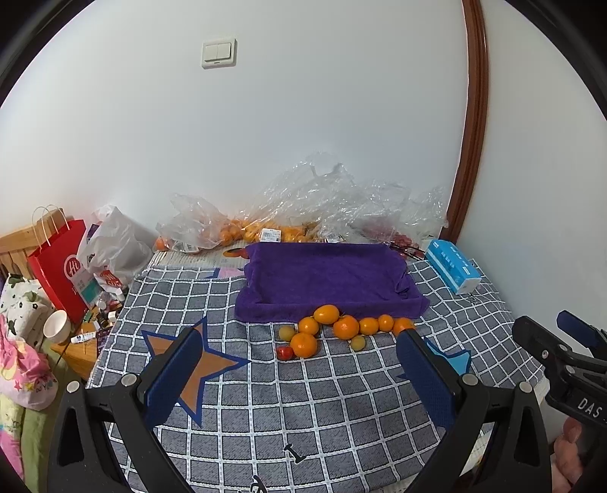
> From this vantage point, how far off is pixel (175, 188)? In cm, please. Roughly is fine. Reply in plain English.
The z-distance from the camera to pixel (175, 188) is 58 cm.
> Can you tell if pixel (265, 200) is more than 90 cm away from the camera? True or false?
False.
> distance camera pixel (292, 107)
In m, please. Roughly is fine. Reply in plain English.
The range from the camera to pixel (292, 107) is 0.50 m.
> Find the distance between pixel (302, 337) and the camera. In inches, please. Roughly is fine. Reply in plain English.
The distance between the lens and pixel (302, 337) is 14 in.
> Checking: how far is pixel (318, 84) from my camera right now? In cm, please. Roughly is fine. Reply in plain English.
Pixel (318, 84) has a depth from the camera of 47 cm.
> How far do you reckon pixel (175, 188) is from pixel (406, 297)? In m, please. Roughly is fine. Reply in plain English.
The Euclidean distance from pixel (175, 188) to pixel (406, 297) measures 0.66 m.
